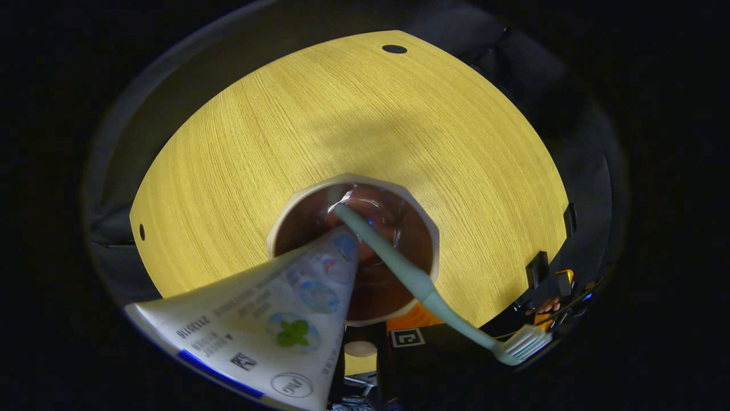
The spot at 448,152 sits 21.8 cm from the camera.
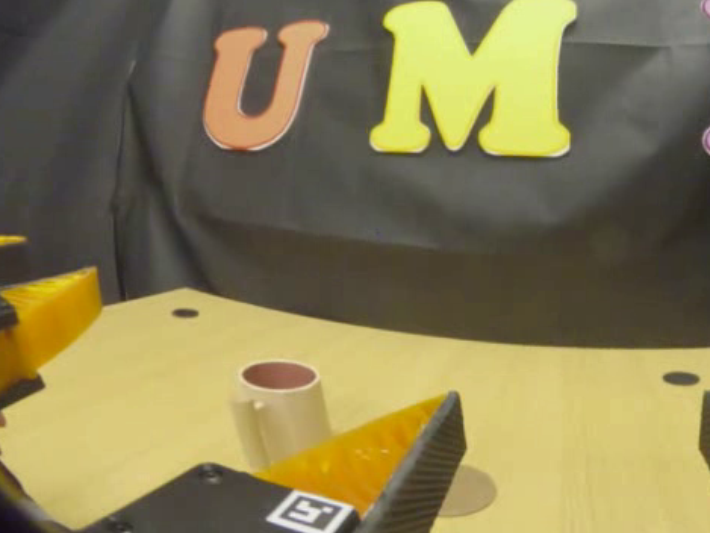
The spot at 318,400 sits 42.4 cm from the camera.
